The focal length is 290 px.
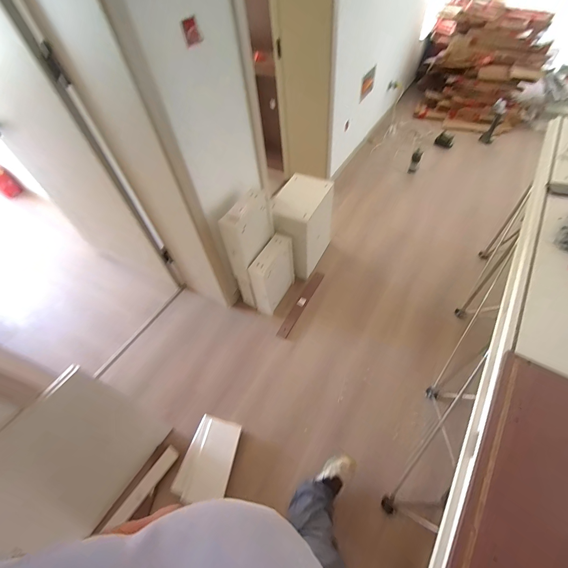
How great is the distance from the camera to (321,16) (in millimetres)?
1872

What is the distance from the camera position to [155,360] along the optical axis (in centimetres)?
176.0

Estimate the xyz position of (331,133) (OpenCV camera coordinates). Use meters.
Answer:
(0.380, -1.209, 2.360)

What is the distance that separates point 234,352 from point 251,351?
10.4 cm

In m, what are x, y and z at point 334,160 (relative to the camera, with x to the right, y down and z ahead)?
(0.439, -1.077, 2.559)

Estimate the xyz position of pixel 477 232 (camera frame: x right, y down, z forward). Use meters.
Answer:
(1.434, -0.381, 2.170)

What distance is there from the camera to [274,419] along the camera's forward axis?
1424 mm

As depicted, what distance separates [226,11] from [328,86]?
1.21 meters

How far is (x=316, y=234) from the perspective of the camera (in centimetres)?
183.9

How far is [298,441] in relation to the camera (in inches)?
54.41

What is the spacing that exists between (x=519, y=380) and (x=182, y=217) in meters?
1.68

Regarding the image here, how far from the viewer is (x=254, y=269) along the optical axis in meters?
1.53

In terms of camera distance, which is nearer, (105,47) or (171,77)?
(171,77)

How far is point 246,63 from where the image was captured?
1269mm

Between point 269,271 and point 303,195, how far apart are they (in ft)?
1.71

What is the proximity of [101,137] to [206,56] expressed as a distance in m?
0.61

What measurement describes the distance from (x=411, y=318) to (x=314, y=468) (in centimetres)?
96.5

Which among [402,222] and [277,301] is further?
[402,222]

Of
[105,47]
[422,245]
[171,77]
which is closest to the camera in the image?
[171,77]

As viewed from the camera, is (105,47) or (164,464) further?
(164,464)

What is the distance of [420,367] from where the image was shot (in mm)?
1547

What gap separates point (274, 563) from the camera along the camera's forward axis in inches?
12.83

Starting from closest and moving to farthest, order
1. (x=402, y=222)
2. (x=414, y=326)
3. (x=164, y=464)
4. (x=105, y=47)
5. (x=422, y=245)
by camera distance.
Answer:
1. (x=105, y=47)
2. (x=164, y=464)
3. (x=414, y=326)
4. (x=422, y=245)
5. (x=402, y=222)
